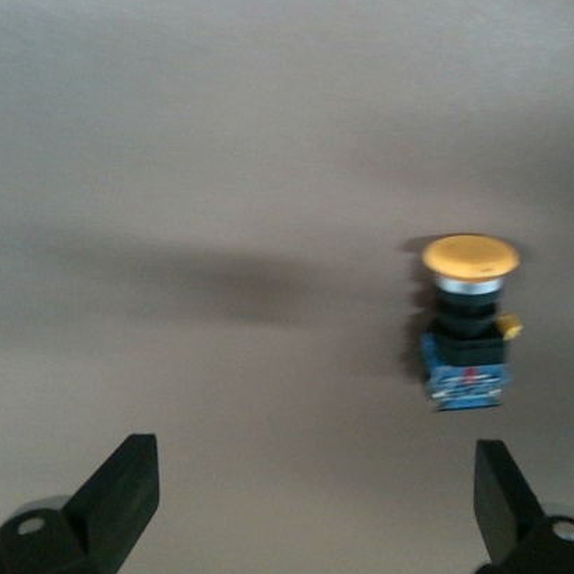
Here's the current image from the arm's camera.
the button at pixel (467, 321) side-to-side offset (centimeters; positive means right) ... 6.1
the button at pixel (467, 321) camera depth (centimeters) ... 23.6
